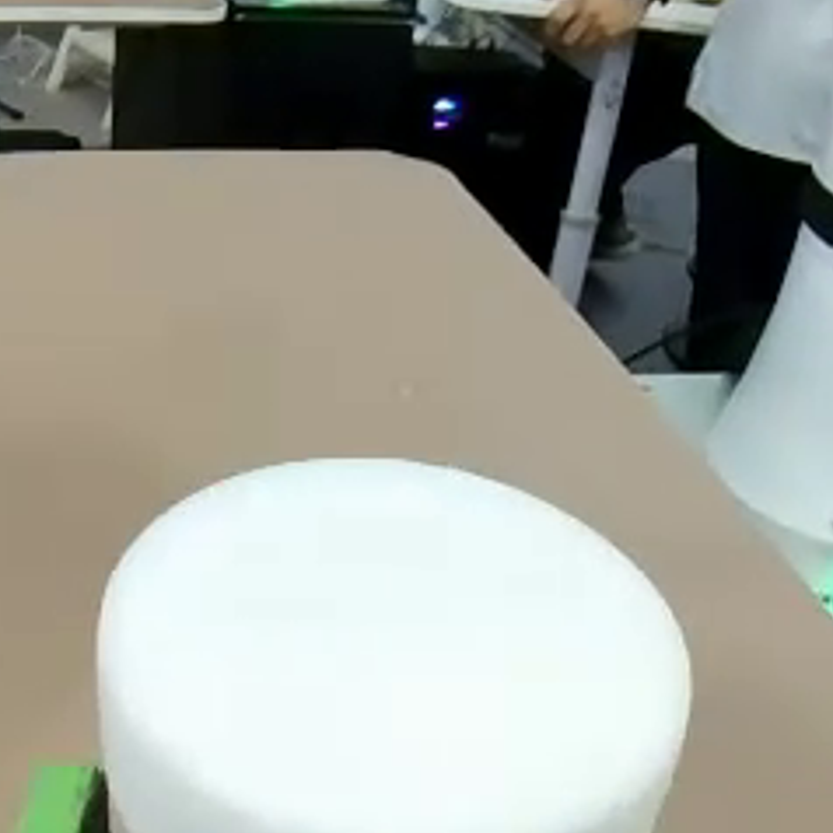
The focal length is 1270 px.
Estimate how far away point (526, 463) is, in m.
0.45
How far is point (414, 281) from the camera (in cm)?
57.1
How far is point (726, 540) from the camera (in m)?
0.43
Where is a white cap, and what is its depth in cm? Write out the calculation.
Position in the image: (393, 687)
Opposite edges: (103, 714), (687, 714)
Span in the image = 687 - 103 = 584 px
Physical span: about 5.2 cm
Distance from the camera = focal length * physical span / span in the image = 1270 * 5.2 / 584 = 11.3 cm
